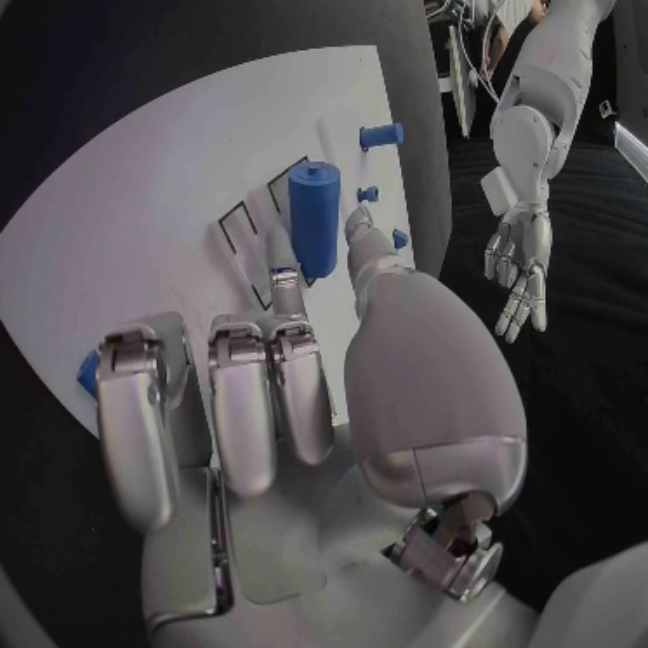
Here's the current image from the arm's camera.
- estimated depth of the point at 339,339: 23.9 centimeters
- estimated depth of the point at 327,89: 16.6 centimeters
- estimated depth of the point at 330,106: 17.3 centimeters
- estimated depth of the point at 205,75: 9.7 centimeters
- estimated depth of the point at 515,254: 26.7 centimeters
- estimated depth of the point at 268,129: 13.6 centimeters
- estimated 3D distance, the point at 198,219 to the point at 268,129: 7.1 centimeters
